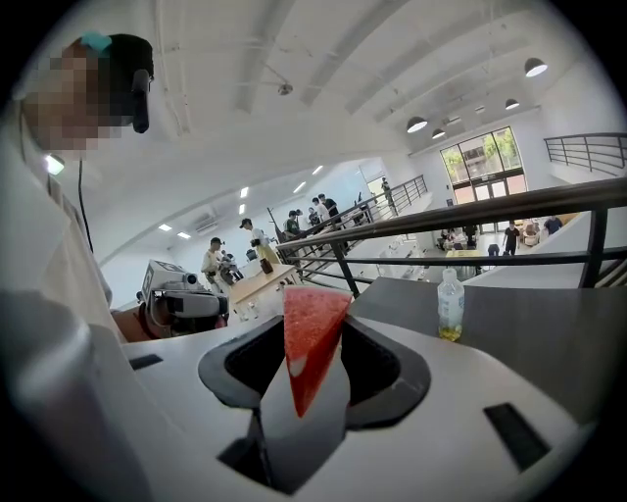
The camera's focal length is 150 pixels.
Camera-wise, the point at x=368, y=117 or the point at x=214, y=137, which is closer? point at x=214, y=137
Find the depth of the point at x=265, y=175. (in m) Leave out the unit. 2.4
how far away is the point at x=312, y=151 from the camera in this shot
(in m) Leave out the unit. 2.8
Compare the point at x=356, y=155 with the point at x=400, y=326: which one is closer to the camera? point at x=400, y=326
